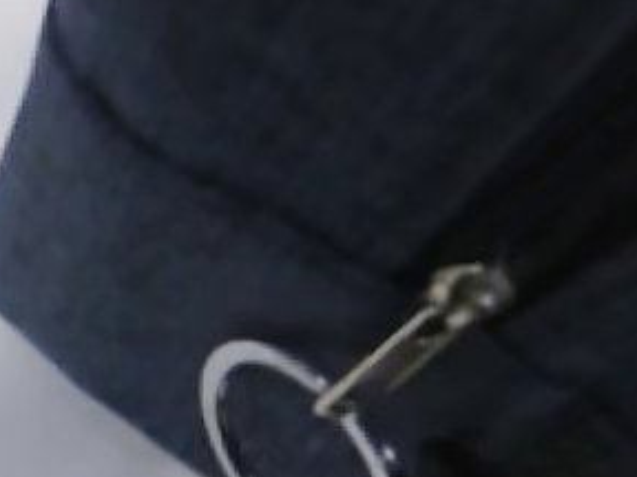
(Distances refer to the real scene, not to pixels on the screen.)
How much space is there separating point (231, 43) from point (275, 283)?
0.105ft

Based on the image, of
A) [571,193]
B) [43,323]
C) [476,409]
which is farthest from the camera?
[43,323]

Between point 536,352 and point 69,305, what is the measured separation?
6.7cm

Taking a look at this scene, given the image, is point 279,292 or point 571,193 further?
point 279,292

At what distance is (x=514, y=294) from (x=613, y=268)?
1.0 cm

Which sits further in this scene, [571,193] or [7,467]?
[7,467]

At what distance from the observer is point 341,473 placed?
13.3 cm

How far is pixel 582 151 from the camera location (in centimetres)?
8.2

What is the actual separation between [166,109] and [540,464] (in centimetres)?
5.2

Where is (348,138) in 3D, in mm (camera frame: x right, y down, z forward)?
(2, -8, 89)

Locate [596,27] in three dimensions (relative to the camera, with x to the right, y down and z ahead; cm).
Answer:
(1.8, -1.3, 7.3)

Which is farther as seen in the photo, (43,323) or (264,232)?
(43,323)

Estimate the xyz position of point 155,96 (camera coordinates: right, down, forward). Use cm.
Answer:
(-1.4, -1.3, 9.5)

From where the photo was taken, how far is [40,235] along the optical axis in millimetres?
131

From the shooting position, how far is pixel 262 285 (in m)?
0.11

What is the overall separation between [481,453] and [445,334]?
20 millimetres

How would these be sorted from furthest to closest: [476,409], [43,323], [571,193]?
1. [43,323]
2. [476,409]
3. [571,193]

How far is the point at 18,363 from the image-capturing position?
0.607 ft

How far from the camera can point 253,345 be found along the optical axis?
0.12 m

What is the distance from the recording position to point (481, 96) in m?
0.08

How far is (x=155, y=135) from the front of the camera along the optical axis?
100 millimetres

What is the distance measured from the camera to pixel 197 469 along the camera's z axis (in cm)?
17.2
